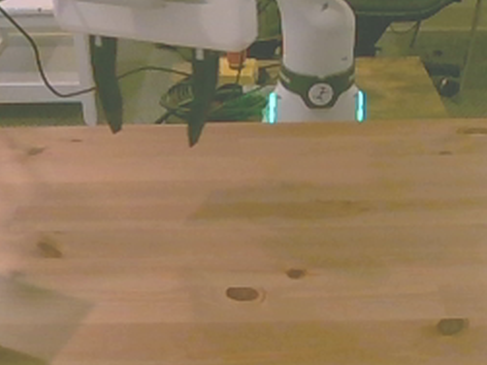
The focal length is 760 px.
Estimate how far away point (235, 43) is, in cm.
64.3
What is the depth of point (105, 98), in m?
0.734
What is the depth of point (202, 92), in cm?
69.3
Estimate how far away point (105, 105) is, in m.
0.737
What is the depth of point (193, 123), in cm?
69.9
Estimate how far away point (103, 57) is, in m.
0.718
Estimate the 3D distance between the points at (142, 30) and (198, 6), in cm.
6.2
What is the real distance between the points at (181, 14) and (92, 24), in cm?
9.6
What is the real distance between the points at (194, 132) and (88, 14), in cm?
14.8
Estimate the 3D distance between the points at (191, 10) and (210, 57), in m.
0.046
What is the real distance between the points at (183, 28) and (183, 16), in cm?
1.0
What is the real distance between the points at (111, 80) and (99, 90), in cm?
1.6
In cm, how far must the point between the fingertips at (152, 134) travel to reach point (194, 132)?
5.0
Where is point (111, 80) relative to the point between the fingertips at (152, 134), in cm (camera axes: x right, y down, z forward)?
-3.9, -5.2, -0.9
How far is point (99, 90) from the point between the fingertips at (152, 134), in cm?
6.7
